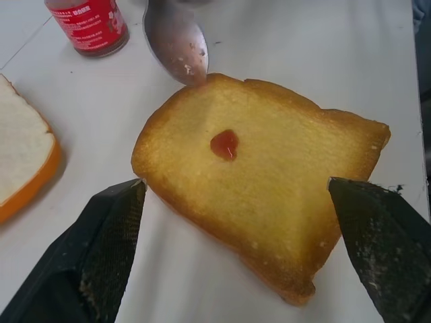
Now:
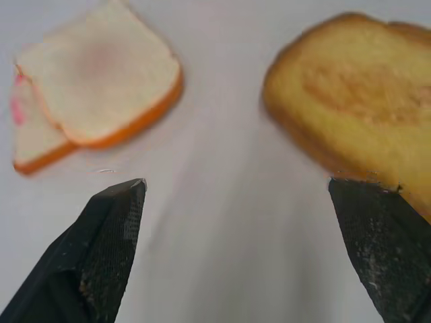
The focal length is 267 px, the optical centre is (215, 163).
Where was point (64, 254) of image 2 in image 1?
on the gripper
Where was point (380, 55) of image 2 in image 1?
[238, 111]
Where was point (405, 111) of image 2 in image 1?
[259, 163]
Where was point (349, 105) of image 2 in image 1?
[211, 164]
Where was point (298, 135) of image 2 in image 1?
[168, 199]
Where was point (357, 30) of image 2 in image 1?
[218, 89]
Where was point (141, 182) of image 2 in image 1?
on the gripper
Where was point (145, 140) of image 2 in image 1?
[24, 223]
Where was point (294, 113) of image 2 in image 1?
[161, 178]
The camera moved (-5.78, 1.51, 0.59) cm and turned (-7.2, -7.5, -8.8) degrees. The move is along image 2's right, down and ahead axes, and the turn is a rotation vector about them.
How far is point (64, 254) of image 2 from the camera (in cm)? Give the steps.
Match in image 1: it moves with the camera, so can't triangulate
Depth by eye ≈ 5.9 cm
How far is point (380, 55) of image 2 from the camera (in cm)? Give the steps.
Match in image 1: (238, 111)
Lens distortion: small
Corrected for the turn = (238, 111) rotated by (7.2, 7.5, 8.8) degrees = (286, 81)
Shift in x = 286 - 380 = -94 px
Pixels from centre = 286 - 215 = 71 px
Depth = (focal length · move right - pixels from centre · move ahead) / shift = (267 · (-5.78) - 71 · 0.59) / (-94) = (-1543.26 - 41.89) / (-94) = -1585.15 / (-94) = 16.9 cm
